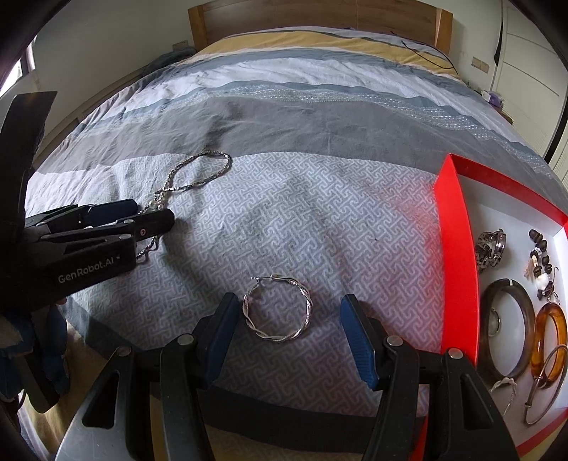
Depth of the bedspread @ (319, 227) from the viewer?
5.4 inches

Depth of the spot at (127, 355) from the viewer?
2.3 inches

Depth of the spot at (454, 113) from the viewer?
10.1 inches

Depth of the spot at (259, 167) from the viewer?
7.0 inches

